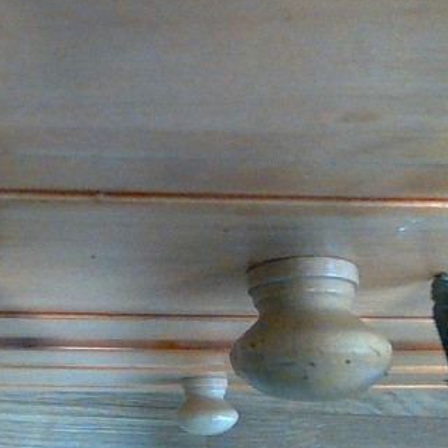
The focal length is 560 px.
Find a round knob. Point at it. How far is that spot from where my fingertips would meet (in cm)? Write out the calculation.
Where the fingertips would meet: at (200, 285), depth: about 10.0 cm
Round knob: at (307, 349), depth: about 8.5 cm
Forward = object depth - fingertip depth = 8.5 - 10.0 = -1.5 cm
Right of the fingertips: about 1.5 cm
Down from the fingertips: about 0.6 cm
Straight-line distance = sqrt(forward^2 + right^2 + down^2) = sqrt((-1.5)^2 + 1.5^2 + 0.6^2) = 2.2 cm
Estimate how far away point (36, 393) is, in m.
0.397
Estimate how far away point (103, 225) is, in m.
0.078
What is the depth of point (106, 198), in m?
0.070
